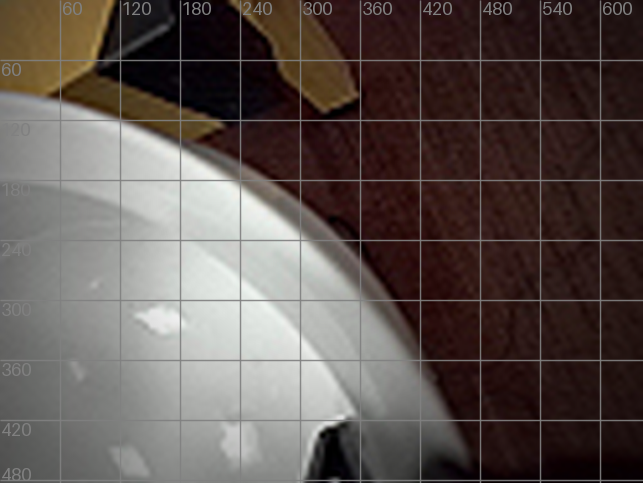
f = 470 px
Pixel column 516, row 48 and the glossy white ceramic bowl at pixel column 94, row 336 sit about 34.6 in from each other.
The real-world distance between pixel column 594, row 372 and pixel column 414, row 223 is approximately 16.4 in.
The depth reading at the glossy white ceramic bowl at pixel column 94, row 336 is 8.0 in.
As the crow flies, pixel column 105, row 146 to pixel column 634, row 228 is 36.0 in.
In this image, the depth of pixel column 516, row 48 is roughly 33.3 in.
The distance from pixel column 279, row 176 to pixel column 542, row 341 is 24.1 in.
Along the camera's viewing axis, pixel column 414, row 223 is 36.6 in out.
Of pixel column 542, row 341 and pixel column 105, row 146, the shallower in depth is pixel column 105, row 146.
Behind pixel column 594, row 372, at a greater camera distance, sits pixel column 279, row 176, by 6.3 in.
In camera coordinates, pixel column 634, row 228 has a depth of 32.0 in.
